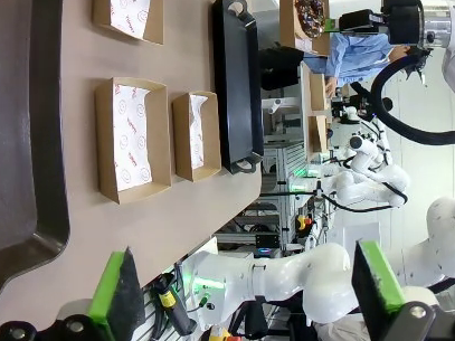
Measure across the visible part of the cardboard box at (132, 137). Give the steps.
Real size ≈ 15.9 cm
Endpoints: (130, 78), (136, 200)
Size in the image = sqrt((136 - 130)^2 + (200 - 78)^2) = 122 px
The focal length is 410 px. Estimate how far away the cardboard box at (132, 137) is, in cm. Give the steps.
Depth = focal length * real size / size in the image = 410 * 15.9 / 122 = 53.4 cm
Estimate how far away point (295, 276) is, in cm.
97.4
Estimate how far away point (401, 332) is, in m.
0.089
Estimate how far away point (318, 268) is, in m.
0.955
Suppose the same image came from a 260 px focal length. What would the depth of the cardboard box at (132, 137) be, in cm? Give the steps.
Depth = focal length * real size / size in the image = 260 * 15.9 / 122 = 33.9 cm
